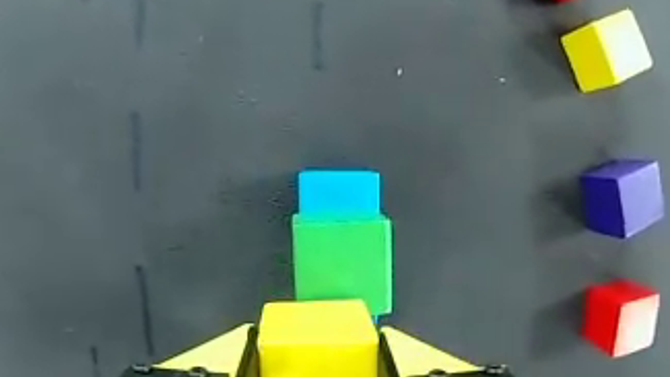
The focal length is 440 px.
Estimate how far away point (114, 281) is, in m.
0.187
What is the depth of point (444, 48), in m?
0.188
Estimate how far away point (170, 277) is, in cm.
18.7
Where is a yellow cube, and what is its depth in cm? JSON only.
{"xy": [318, 367], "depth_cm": 10.0}
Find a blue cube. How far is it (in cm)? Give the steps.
Position in the image: (339, 192)
Edges: (297, 192), (380, 192)
Size in pixels = 380 - 297 = 83 px
Actual size ≈ 3.0 cm
Distance = focal length * actual size / size in pixels = 440 * 3.0 / 83 = 15.9 cm
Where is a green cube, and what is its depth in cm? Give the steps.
Position in the image: (343, 258)
Edges: (295, 265), (390, 265)
Size in pixels = 390 - 295 = 95 px
Actual size ≈ 2.9 cm
Distance = focal length * actual size / size in pixels = 440 * 2.9 / 95 = 13.4 cm
